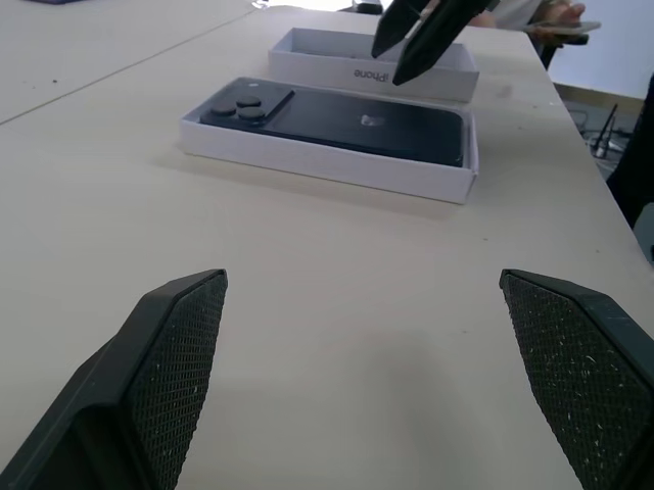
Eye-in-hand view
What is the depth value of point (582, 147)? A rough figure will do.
30 centimeters from the camera.
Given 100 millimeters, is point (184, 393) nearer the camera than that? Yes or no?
Yes
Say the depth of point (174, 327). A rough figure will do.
7 centimeters from the camera.
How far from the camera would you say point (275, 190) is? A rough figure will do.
Point (275, 190) sits about 22 centimeters away.
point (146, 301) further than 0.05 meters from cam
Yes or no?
Yes
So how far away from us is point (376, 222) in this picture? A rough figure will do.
21 centimeters.
